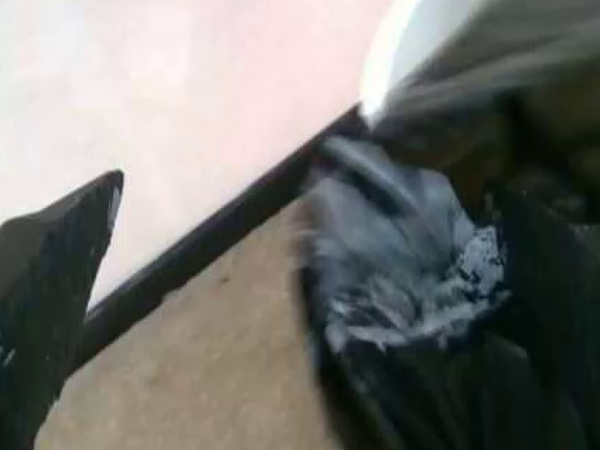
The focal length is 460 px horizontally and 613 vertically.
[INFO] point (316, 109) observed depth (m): 0.55
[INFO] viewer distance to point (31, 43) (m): 0.37
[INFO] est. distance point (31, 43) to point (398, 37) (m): 0.31
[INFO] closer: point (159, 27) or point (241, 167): point (159, 27)
